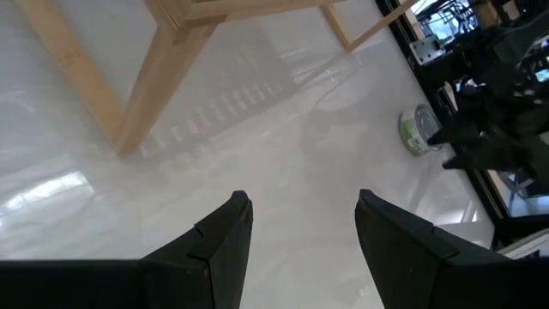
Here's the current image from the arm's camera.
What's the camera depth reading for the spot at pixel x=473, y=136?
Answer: Looks like 412 millimetres.
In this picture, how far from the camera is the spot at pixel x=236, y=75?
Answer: That's 307 millimetres.
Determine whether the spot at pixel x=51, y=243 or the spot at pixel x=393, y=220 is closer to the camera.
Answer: The spot at pixel x=393, y=220, I think.
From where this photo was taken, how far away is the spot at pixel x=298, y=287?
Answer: 274 millimetres, roughly.
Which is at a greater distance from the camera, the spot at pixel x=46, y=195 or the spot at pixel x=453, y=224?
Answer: My answer is the spot at pixel x=453, y=224.
